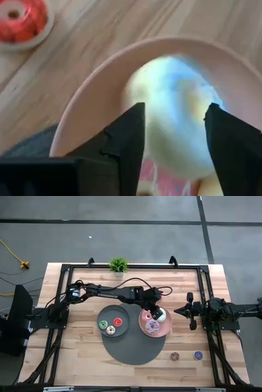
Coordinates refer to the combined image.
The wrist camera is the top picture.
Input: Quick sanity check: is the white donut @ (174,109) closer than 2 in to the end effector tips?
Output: Yes
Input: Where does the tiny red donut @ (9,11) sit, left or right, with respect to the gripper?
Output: Left
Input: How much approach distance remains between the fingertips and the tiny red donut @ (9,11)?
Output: 0.053 m
